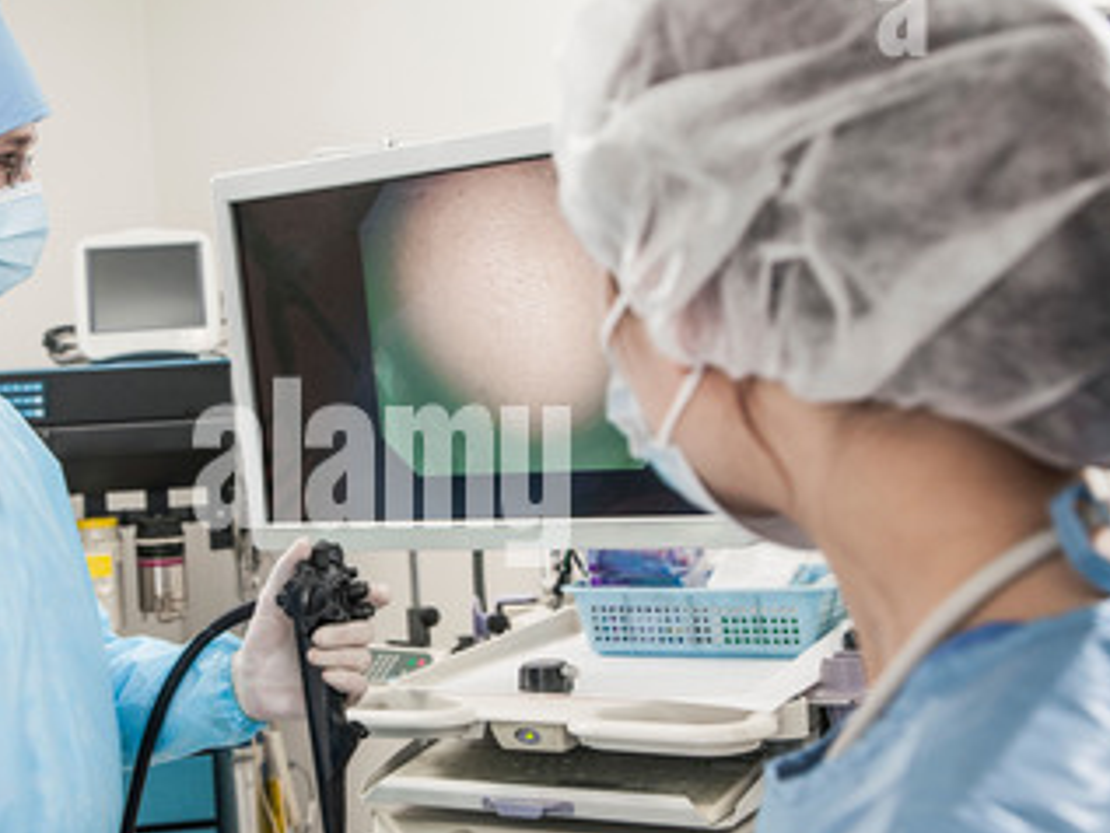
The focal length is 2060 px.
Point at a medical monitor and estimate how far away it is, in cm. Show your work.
Location: (425, 355)
Opposite edges: (243, 173), (614, 544)
Size in the image = √((614 − 243)² + (544 − 173)²) = 525 px
Actual size ≈ 53.6 cm
Distance from the camera = focal length × actual size ÷ size in the image = 2060 × 53.6 ÷ 525 = 210.3 cm
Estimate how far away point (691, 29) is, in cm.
134.8
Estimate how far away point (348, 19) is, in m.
3.565
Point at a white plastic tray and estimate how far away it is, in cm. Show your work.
Location: (600, 698)
Opposite edges: (365, 698), (803, 694)
Size in the image = √((803 − 365)² + (698 − 694)²) = 438 px
Actual size ≈ 41.6 cm
Distance from the camera = focal length × actual size ÷ size in the image = 2060 × 41.6 ÷ 438 = 195.7 cm
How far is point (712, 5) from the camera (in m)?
1.341
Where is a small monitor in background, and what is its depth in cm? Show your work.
Location: (148, 295)
Opposite edges: (78, 295), (215, 295)
Size in the image = 215 − 78 = 137 px
Actual size ≈ 21.5 cm
Distance from the camera = focal length × actual size ÷ size in the image = 2060 × 21.5 ÷ 137 = 323.3 cm
